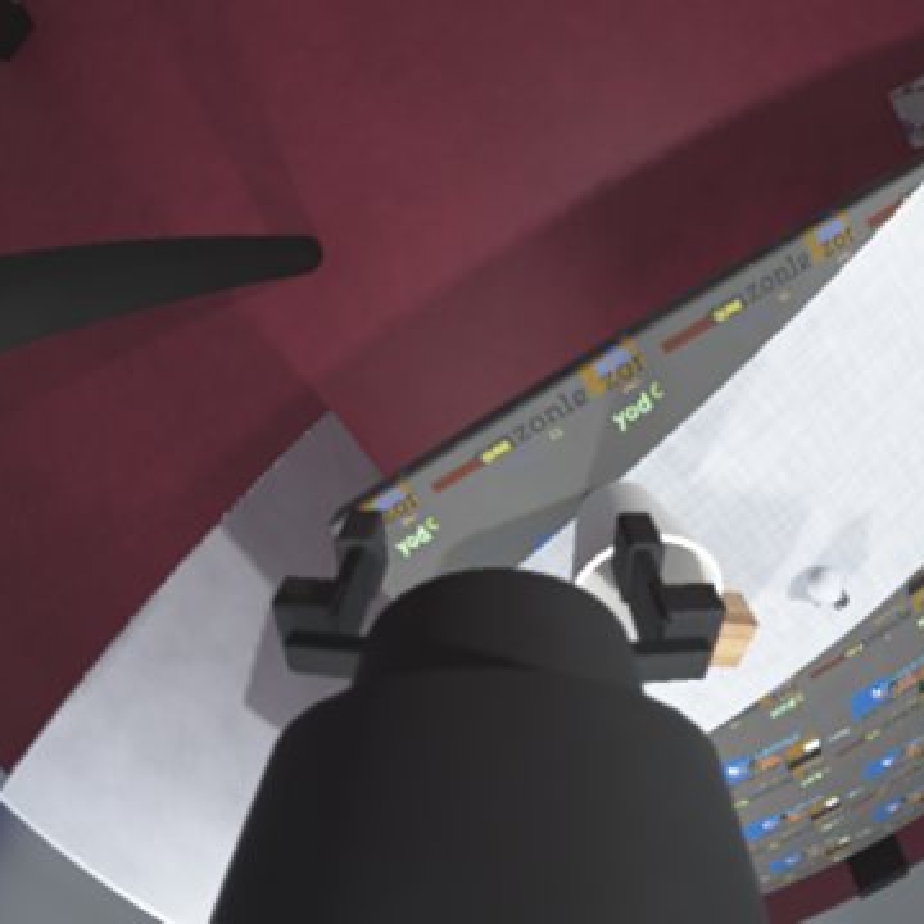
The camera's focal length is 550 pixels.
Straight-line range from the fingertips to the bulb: twenty-nine centimetres.
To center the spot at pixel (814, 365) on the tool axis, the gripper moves nineteen centimetres right and two centimetres up.
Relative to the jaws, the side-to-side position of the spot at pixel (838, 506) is twenty-three centimetres right.
